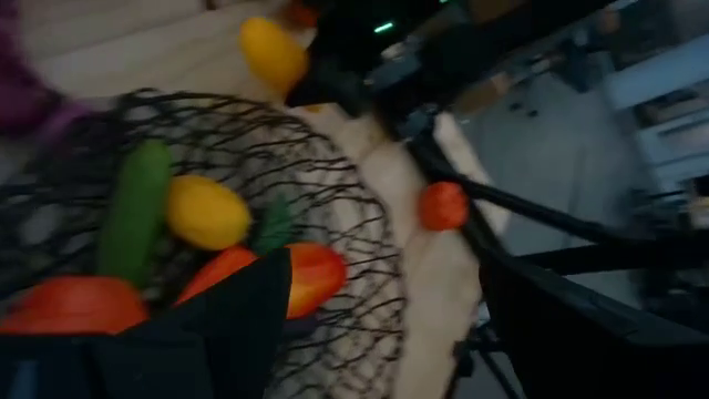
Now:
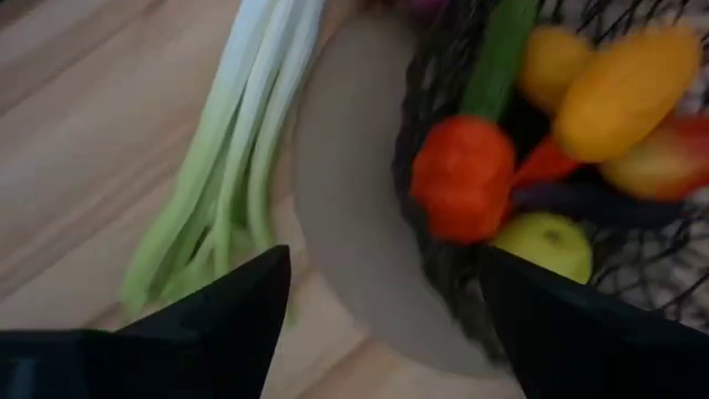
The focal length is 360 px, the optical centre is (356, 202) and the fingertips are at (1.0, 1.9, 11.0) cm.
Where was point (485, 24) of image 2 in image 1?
[119, 167]
